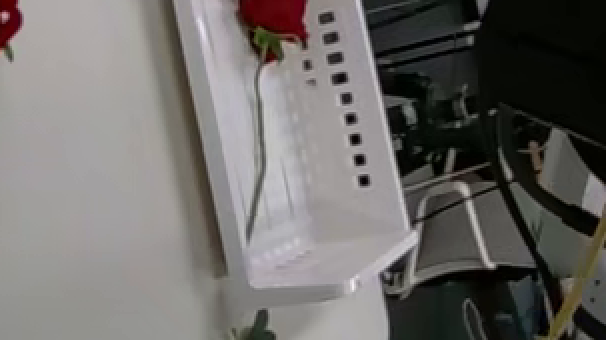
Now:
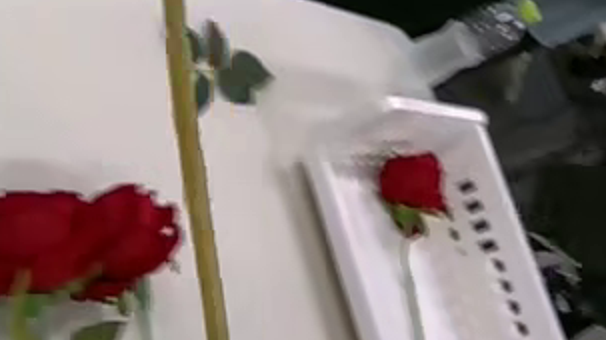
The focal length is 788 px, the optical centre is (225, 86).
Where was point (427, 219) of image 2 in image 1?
[283, 44]
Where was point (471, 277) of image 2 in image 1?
[318, 107]
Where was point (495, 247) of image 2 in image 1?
[345, 79]
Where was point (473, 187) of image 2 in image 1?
[332, 18]
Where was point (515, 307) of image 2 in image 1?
[356, 138]
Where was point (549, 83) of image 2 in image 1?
out of view
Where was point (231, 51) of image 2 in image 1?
out of view
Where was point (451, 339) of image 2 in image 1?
[291, 164]
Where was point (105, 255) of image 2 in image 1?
out of view
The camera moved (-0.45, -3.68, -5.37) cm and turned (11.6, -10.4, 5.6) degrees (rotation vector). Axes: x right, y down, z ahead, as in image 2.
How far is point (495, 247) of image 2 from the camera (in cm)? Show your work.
In image 1: (345, 79)
Lens distortion: small
Corrected for the turn = (345, 79) rotated by (-11.6, 10.4, -5.6) degrees = (508, 224)
Parallax in y = 224 - 247 = -23 px
Pixels from centre = 224 - 86 = 138 px
Depth = (focal length · move down - pixels from centre · move ahead) / parallax = (788 · (-3.68) - 138 · (-5.37)) / (-23) = (-2899.84 - (-741.06)) / (-23) = -2158.78 / (-23) = 93.9 cm
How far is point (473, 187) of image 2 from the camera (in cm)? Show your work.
In image 1: (332, 18)
Lens distortion: small
Corrected for the turn = (332, 18) rotated by (-11.6, 10.4, -5.6) degrees = (484, 161)
Parallax in y = 161 - 187 = -26 px
Pixels from centre = 161 - 86 = 75 px
Depth = (focal length · move down - pixels from centre · move ahead) / parallax = (788 · (-3.68) - 75 · (-5.37)) / (-26) = (-2899.84 - (-402.75)) / (-26) = -2497.09 / (-26) = 96.0 cm
